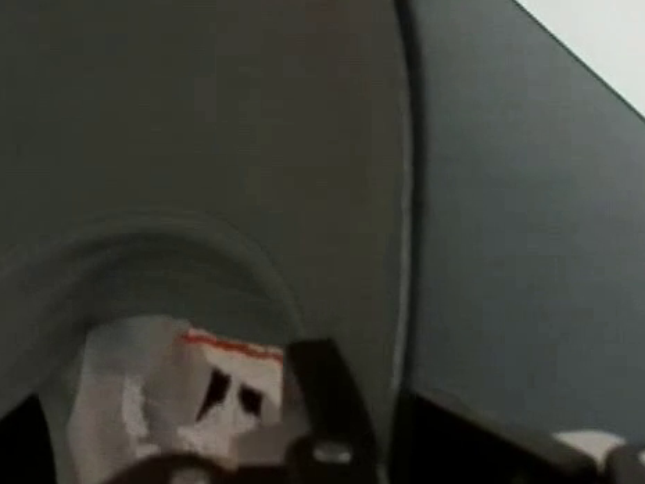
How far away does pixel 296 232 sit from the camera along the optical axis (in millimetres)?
171

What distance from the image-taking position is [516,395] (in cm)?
42.9

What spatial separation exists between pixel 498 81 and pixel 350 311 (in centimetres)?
47.6

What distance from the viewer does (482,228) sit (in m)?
0.50

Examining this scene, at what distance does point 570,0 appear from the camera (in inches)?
50.89

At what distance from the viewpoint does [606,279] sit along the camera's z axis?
541mm

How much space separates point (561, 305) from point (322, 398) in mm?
373

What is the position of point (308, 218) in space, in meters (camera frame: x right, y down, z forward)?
(-0.003, -0.004, 0.170)

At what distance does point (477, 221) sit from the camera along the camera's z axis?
499 mm

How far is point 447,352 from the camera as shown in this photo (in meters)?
0.42

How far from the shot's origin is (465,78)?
23.26 inches

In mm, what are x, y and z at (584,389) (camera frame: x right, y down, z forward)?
(113, 65, 462)

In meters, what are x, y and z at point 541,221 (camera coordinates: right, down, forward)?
(0.108, -0.010, 0.535)

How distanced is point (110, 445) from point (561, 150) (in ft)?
1.49

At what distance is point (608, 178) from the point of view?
62.0 cm

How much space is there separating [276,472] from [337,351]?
0.120ft
